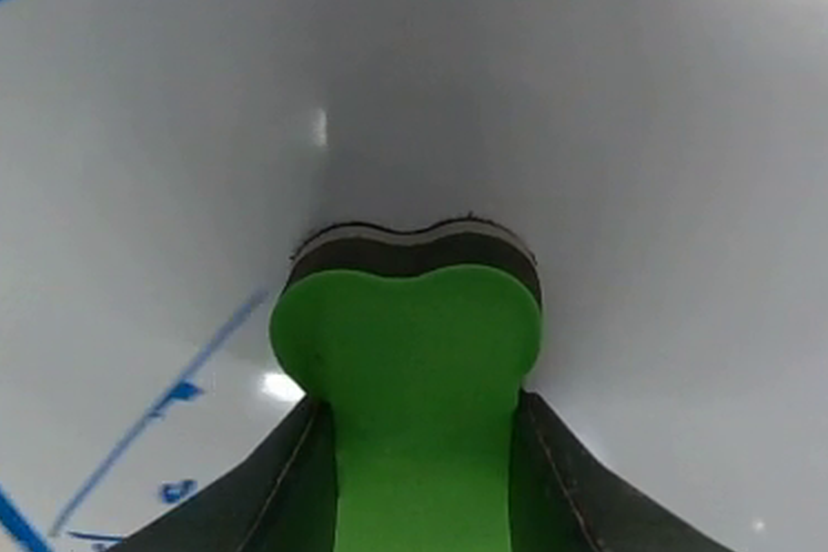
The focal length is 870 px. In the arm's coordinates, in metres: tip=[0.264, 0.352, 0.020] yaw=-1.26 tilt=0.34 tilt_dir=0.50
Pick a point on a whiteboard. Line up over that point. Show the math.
Whiteboard: at (775, 65)
Where the gripper would land: (422, 417)
Offset right in the image ≈ 0.051 m
Offset up in the image ≈ 0.058 m
Image right, in the arm's axes = (cos(yaw), sin(yaw)) = (cos(-1.26), sin(-1.26)) = (0.306, -0.952)
Image up, in the arm's axes = (-sin(yaw), cos(yaw)) = (0.952, 0.306)
Move = offset right × image right + offset up × image up = 0.051 × (0.306, -0.952) + 0.058 × (0.952, 0.306) = (0.071, -0.031) m
Goal = tip + move = (0.264, 0.352) + (0.071, -0.031) = (0.335, 0.321) m
Distance to move = √(0.071² + (-0.031)²) = 0.077 m
Already lined up (within 0.02 m)? 0.077 ≥ 0.02, so no
